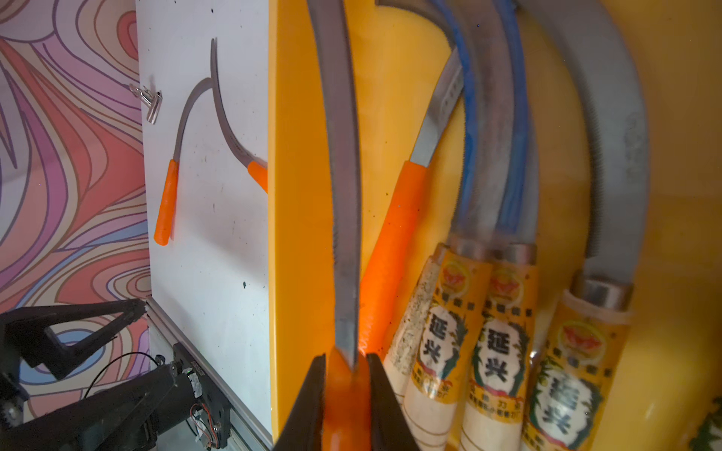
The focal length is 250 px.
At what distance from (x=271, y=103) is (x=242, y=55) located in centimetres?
19.8

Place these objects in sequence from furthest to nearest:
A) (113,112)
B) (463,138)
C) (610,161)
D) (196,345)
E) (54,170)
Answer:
1. (113,112)
2. (54,170)
3. (196,345)
4. (463,138)
5. (610,161)

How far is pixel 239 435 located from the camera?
0.346 metres

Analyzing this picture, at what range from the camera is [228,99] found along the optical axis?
30.1 cm

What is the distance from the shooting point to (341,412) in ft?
0.230

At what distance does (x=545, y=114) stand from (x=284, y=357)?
0.182m

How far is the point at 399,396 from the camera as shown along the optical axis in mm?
148

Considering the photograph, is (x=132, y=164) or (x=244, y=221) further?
(x=132, y=164)

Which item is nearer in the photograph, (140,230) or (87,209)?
(87,209)

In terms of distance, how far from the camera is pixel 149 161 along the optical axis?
505 millimetres

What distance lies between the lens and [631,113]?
0.305 feet

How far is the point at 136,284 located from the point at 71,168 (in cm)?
25.5

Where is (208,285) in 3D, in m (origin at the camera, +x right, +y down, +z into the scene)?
(-0.209, 0.083, 0.375)

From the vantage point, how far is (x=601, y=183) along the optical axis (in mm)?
99

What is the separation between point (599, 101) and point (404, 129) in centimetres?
8.8

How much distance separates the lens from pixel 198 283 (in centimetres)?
39.7

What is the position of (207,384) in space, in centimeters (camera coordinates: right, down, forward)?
(-21.8, 22.6, 38.5)

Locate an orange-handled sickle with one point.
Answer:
(343, 195)
